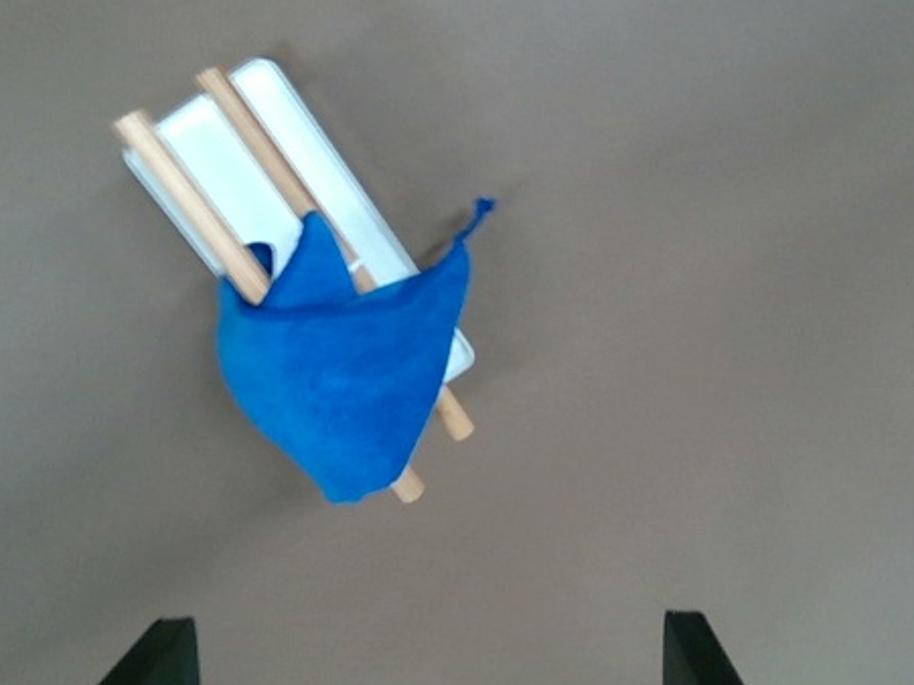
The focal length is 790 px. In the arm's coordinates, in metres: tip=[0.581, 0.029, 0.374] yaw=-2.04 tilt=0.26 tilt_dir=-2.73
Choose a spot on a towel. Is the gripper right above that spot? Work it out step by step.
Towel: pixel (341, 367)
Where the gripper would land: (366, 339)
Error right in the picture ≈ -0.014 m
Error up in the picture ≈ -0.013 m
Picture right, in the arm's axes = (cos(yaw), sin(yaw)) = (cos(-2.04), sin(-2.04)) = (-0.452, -0.892)
Picture up, in the arm's axes = (-sin(yaw), cos(yaw)) = (0.892, -0.452)
Move = error right × picture right + error up × picture up = -0.014 × (-0.452, -0.892) + (-0.013) × (0.892, -0.452) = (-0.005, 0.018) m
Target = tip + move = (0.581, 0.029) + (-0.005, 0.018) = (0.576, 0.047) m
Distance to move = √((-0.005)² + 0.018²) = 0.019 m
Lined up (within 0.02 m)? 0.019 < 0.02, so yes
